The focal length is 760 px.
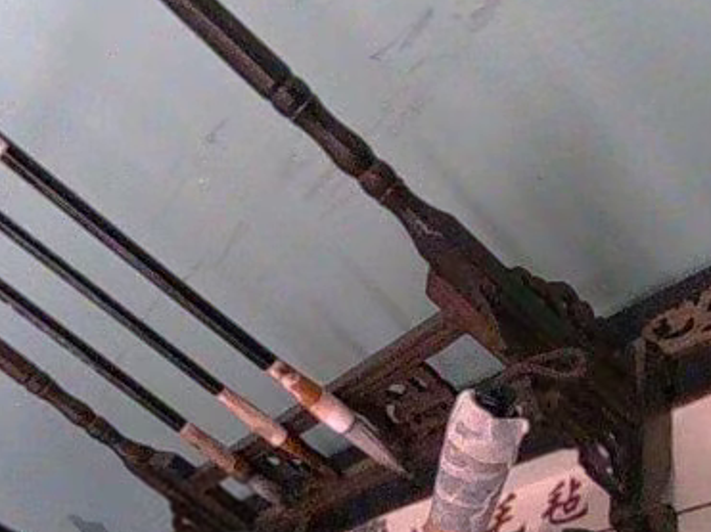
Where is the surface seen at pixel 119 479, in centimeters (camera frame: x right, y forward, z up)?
(-23.4, 74.0, -21.2)

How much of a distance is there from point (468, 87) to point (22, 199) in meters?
0.307

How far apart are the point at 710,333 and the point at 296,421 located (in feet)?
0.622

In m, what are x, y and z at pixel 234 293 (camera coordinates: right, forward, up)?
(-0.079, 0.499, -0.019)

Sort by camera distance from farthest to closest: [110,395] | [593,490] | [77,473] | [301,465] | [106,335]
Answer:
[77,473]
[110,395]
[106,335]
[301,465]
[593,490]

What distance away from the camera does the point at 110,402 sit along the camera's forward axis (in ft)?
2.088

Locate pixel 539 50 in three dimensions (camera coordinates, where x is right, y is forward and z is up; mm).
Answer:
(80, 331, 93)

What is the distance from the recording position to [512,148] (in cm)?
36.5

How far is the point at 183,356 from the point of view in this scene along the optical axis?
34.3 centimetres

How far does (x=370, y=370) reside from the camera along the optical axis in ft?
1.048

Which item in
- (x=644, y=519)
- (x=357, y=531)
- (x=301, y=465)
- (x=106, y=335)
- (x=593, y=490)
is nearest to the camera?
(x=644, y=519)

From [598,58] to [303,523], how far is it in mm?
321

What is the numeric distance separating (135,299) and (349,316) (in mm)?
157

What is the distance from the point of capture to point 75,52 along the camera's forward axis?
1.363ft

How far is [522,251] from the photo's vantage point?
15.76 inches

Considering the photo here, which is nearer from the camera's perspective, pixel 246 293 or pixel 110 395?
pixel 246 293

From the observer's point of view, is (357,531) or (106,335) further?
(106,335)

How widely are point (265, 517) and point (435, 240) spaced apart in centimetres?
23.4

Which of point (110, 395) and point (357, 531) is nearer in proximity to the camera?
point (357, 531)

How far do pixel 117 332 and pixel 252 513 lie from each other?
0.198 m

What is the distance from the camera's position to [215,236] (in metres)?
0.470

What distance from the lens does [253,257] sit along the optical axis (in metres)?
0.472

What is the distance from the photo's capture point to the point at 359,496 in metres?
0.478
